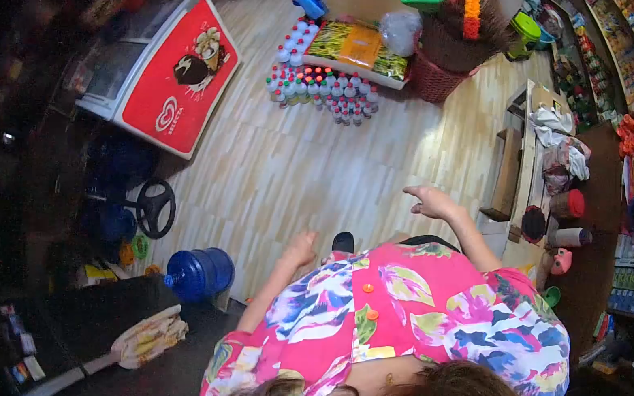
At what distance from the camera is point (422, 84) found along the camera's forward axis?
1230 millimetres

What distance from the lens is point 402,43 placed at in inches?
42.61

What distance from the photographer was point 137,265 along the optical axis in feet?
4.591

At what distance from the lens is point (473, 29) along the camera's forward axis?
0.515 metres

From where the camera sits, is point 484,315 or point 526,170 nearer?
point 484,315

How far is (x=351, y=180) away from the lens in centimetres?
133.3

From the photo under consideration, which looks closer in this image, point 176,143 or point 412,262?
point 412,262

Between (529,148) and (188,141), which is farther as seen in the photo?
(188,141)

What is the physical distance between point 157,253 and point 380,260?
1.688 m

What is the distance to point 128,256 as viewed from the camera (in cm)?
140.9

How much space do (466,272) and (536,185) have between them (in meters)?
1.137

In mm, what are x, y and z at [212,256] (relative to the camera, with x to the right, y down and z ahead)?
(-550, 297, 1183)

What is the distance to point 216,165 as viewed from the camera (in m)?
1.425

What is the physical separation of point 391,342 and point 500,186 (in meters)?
1.340

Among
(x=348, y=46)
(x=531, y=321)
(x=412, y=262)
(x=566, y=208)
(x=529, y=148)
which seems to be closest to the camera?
(x=531, y=321)

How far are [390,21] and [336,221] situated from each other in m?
1.143

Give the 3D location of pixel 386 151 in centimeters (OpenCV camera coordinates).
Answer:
(38.5, -26.3, 134.1)

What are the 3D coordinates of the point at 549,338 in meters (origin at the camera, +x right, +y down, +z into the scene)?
(0.219, 0.139, 0.129)

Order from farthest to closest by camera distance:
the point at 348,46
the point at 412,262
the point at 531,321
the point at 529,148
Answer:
the point at 348,46
the point at 529,148
the point at 412,262
the point at 531,321

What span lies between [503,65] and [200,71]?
2055mm

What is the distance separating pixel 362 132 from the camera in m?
1.364

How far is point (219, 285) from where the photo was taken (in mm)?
1221

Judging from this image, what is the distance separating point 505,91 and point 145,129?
7.389 ft
